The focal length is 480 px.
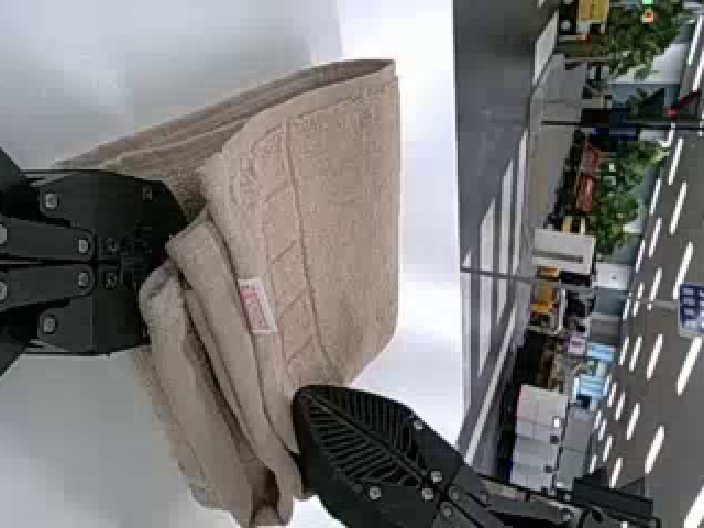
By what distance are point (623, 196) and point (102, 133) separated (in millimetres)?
10636

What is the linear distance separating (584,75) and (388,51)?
9.698 m

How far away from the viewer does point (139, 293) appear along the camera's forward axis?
0.529ft

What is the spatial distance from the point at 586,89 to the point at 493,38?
224.94 inches

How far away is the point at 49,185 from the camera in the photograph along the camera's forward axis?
135 millimetres

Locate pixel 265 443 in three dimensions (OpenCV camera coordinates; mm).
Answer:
(-38, 78, 207)

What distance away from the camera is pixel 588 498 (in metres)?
4.496

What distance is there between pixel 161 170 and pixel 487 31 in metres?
4.140

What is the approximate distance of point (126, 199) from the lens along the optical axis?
6.20 inches

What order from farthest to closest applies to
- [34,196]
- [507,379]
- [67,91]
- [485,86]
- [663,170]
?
[663,170] → [507,379] → [485,86] → [67,91] → [34,196]

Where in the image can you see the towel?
(328, 232)

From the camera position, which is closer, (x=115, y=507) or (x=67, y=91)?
(x=67, y=91)

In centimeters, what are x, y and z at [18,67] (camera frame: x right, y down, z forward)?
(-10.1, -6.0, 14.3)

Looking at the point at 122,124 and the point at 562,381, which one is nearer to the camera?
the point at 122,124

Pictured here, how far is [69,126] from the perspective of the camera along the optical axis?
15.9 centimetres

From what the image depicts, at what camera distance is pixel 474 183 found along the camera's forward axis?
4059 mm

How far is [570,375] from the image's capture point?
864.7 centimetres

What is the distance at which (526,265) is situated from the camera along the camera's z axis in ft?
24.301
